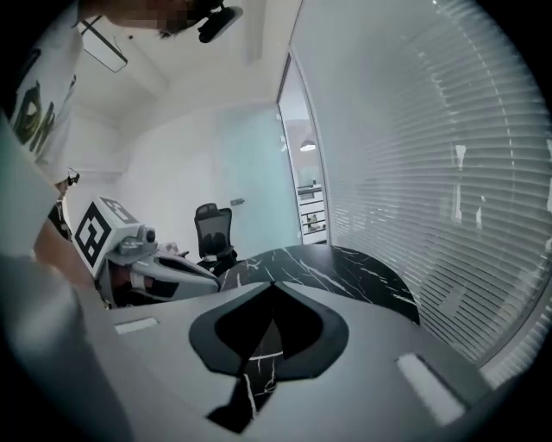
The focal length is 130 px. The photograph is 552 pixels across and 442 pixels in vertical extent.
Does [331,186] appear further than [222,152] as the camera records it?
No

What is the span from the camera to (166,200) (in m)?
1.577

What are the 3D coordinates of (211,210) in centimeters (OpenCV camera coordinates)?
(-72.8, -9.2, 139.0)

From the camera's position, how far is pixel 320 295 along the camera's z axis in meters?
0.077

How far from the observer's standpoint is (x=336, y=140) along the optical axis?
64.7cm

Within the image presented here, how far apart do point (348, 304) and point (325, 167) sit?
93.4 cm

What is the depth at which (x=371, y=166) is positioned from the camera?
0.473 metres

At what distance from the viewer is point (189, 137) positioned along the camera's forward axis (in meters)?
1.458

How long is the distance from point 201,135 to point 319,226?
247.3cm

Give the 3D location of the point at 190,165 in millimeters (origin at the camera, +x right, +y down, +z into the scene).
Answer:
(-1180, -729, 1536)

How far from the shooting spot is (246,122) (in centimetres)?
151.9

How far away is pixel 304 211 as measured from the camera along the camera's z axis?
2281 millimetres

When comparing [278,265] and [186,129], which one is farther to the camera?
[186,129]

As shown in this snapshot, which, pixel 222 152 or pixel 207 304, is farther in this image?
pixel 222 152

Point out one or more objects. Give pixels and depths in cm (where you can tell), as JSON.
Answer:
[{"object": "slatted glass wall", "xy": [448, 173]}, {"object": "black office chair", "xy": [211, 229], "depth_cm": 142.5}]

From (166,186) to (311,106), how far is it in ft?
6.706

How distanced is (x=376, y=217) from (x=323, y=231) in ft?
6.659

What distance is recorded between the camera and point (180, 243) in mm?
1700
